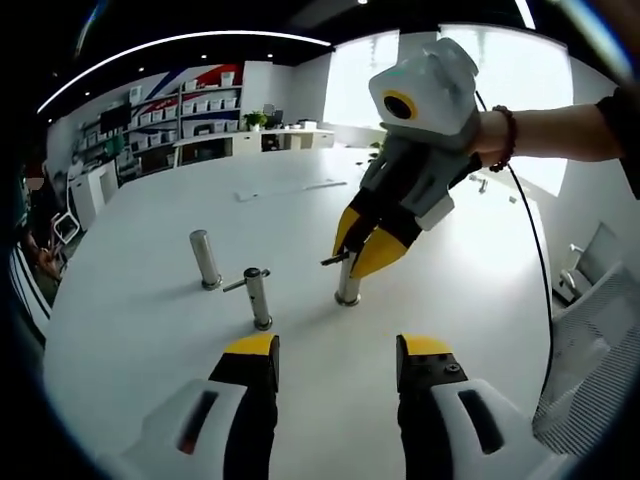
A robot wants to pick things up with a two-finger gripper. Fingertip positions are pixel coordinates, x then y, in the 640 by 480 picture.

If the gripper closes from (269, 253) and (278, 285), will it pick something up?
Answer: No

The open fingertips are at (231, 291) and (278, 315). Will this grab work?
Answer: Yes

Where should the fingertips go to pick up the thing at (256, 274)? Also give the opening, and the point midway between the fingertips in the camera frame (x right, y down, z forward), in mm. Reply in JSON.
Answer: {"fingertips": [[214, 303], [291, 298]], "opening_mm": 67, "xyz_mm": [-68, 48, 162]}

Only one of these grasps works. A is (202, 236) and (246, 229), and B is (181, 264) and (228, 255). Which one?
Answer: B

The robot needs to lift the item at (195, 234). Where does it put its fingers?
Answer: [[180, 262], [229, 252]]

